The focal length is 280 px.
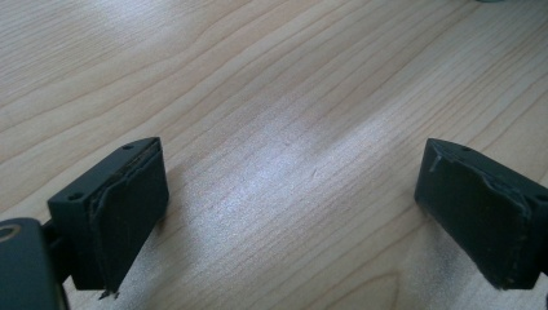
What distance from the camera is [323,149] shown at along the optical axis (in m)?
0.11

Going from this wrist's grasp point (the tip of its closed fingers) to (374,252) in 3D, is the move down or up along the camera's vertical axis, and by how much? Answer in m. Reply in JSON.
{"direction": "down", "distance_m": 0.030}

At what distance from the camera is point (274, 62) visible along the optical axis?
125 millimetres

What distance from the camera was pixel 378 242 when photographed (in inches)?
3.71

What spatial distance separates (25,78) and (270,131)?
0.11 m

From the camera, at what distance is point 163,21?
134 mm

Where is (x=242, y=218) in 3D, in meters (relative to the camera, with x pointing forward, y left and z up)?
(0.097, 0.011, -0.022)

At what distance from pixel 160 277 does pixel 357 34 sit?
130mm

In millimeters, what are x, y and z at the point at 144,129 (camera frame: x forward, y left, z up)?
(110, 51, 10)

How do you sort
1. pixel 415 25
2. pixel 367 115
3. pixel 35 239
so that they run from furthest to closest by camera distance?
1. pixel 415 25
2. pixel 367 115
3. pixel 35 239

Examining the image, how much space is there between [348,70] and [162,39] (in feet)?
0.28

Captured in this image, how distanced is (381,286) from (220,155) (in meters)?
0.07

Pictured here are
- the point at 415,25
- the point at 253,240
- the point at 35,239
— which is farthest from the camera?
the point at 415,25

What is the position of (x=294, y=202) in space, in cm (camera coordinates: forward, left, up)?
(9.9, -0.7, -1.7)

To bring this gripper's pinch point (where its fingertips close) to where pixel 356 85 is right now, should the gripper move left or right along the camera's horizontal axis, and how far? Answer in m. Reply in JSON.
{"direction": "right", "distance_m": 0.025}

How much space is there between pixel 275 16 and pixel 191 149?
79 mm

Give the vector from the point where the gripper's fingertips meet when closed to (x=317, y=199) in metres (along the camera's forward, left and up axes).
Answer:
(-0.012, -0.005, -0.014)

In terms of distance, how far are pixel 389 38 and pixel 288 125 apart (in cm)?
6.9

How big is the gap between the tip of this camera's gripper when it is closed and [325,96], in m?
0.03

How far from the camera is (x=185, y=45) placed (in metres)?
0.13

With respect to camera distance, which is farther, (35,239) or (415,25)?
(415,25)

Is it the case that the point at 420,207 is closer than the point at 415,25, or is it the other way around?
the point at 420,207

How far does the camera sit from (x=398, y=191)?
0.333ft

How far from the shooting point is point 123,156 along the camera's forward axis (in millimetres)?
75

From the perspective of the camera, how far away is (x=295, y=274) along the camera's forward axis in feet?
0.29

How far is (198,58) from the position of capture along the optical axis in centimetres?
12.5

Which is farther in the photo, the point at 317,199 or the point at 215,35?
the point at 215,35
